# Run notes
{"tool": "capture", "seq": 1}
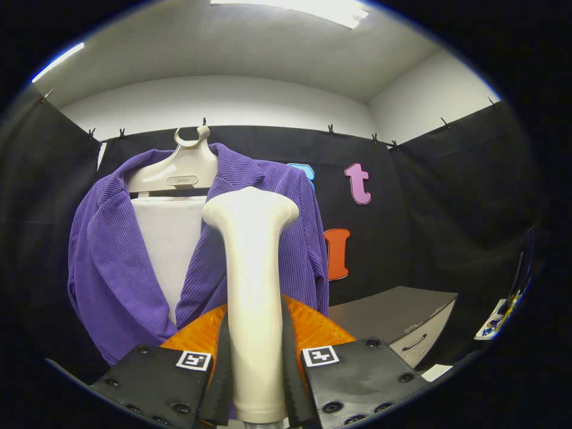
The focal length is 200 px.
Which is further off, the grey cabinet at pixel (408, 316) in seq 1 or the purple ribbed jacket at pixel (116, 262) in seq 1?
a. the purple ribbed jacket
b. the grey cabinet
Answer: b
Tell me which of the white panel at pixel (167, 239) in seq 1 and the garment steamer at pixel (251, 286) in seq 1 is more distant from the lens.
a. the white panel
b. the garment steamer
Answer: a
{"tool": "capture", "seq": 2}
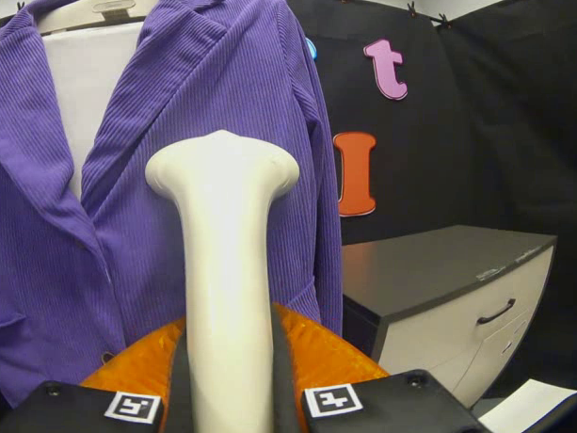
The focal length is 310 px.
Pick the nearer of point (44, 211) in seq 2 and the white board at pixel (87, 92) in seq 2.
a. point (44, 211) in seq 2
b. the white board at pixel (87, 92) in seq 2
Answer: a
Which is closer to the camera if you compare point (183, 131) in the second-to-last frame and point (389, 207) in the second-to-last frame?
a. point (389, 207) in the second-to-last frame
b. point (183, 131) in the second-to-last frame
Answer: b
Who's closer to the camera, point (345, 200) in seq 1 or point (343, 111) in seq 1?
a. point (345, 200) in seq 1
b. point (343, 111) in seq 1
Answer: a
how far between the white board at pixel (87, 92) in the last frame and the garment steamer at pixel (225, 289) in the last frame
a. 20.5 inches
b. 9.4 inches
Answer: b
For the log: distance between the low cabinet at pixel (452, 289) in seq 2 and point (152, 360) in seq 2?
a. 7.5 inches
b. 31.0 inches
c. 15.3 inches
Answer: c
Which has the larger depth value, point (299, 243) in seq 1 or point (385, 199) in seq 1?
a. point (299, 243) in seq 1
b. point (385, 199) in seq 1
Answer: b
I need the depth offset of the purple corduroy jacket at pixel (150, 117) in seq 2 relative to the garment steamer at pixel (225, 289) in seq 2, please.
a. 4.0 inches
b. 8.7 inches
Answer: a
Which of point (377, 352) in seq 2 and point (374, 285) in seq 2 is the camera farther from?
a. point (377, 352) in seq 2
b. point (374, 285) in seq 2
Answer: b
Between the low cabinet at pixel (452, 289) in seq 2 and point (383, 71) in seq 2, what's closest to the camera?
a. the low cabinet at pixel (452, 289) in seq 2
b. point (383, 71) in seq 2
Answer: a
